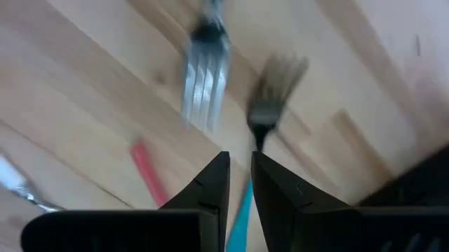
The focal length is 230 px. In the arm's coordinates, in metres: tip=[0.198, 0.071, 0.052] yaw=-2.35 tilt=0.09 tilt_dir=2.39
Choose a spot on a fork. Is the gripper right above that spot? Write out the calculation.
Fork: at (208, 55)
Where the gripper would land: (238, 114)
Offset right in the picture ≈ -0.020 m
Offset up in the picture ≈ 0.040 m
Picture right, in the arm's axes = (cos(yaw), sin(yaw)) = (cos(-2.35), sin(-2.35)) = (-0.703, -0.711)
Picture up, in the arm's axes = (-sin(yaw), cos(yaw)) = (0.711, -0.703)
Move = offset right * picture right + offset up * picture up = -0.020 * (-0.703, -0.711) + 0.040 * (0.711, -0.703) = (0.042, -0.014) m
New position = tip + move = (0.198, 0.071) + (0.042, -0.014) = (0.240, 0.057) m
Distance to move = sqrt(0.042^2 + (-0.014)^2) = 0.044 m
Lined up (within 0.02 m)? 0.044 >= 0.02, so no
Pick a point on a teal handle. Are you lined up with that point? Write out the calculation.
Teal handle: at (237, 233)
Where the gripper would land: (238, 114)
Offset right in the picture ≈ 0.003 m
Offset up in the picture ≈ -0.118 m
Picture right, in the arm's axes = (cos(yaw), sin(yaw)) = (cos(-2.35), sin(-2.35)) = (-0.703, -0.711)
Picture up, in the arm's axes = (-sin(yaw), cos(yaw)) = (0.711, -0.703)
Move = offset right * picture right + offset up * picture up = 0.003 * (-0.703, -0.711) + (-0.118) * (0.711, -0.703) = (-0.086, 0.081) m
New position = tip + move = (0.198, 0.071) + (-0.086, 0.081) = (0.112, 0.152) m
Distance to move = sqrt((-0.086)^2 + 0.081^2) = 0.118 m
Lined up (within 0.02 m)? 0.118 >= 0.02, so no
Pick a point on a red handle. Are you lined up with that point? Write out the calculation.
Red handle: at (139, 153)
Where the gripper would land: (238, 114)
Offset right in the picture ≈ -0.074 m
Offset up in the picture ≈ -0.031 m
Picture right, in the arm's axes = (cos(yaw), sin(yaw)) = (cos(-2.35), sin(-2.35)) = (-0.703, -0.711)
Picture up, in the arm's axes = (-sin(yaw), cos(yaw)) = (0.711, -0.703)
Move = offset right * picture right + offset up * picture up = -0.074 * (-0.703, -0.711) + (-0.031) * (0.711, -0.703) = (0.030, 0.074) m
New position = tip + move = (0.198, 0.071) + (0.030, 0.074) = (0.228, 0.145) m
Distance to move = sqrt(0.030^2 + 0.074^2) = 0.080 m
Lined up (within 0.02 m)? 0.080 >= 0.02, so no
